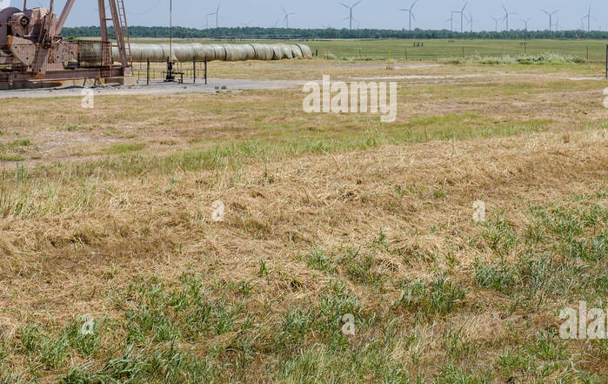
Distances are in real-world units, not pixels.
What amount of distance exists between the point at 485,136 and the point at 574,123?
604 cm

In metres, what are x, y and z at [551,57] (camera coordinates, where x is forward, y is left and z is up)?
(72.96, -22.64, 12.25)

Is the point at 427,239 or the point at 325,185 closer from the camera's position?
the point at 427,239

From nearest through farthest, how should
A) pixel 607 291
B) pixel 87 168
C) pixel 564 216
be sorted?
pixel 607 291 < pixel 564 216 < pixel 87 168

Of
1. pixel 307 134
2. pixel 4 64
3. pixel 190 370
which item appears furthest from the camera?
pixel 4 64

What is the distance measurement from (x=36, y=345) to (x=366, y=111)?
23167 mm

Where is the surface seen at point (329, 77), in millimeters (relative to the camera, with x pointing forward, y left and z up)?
(48276, -1508, 6856)

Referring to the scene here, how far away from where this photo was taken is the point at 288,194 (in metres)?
10.9

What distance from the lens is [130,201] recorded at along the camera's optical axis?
10.2 metres

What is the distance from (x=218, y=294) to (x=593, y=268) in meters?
4.16

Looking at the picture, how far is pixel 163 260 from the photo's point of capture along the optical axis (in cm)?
865

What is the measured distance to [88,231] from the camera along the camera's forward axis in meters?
9.02

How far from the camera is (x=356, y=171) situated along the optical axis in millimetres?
12331

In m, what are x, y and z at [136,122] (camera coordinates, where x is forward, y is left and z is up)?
(24.19, 4.92, 2.06)

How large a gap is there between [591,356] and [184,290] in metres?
3.72

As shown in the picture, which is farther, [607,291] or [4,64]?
[4,64]

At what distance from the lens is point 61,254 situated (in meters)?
8.57

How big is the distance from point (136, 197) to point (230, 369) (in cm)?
448

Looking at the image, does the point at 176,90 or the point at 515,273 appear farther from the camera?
the point at 176,90

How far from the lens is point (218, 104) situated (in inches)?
1176

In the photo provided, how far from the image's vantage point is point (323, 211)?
10.4 m

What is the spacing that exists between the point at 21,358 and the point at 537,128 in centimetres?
1775

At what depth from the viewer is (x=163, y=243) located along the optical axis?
9100 mm
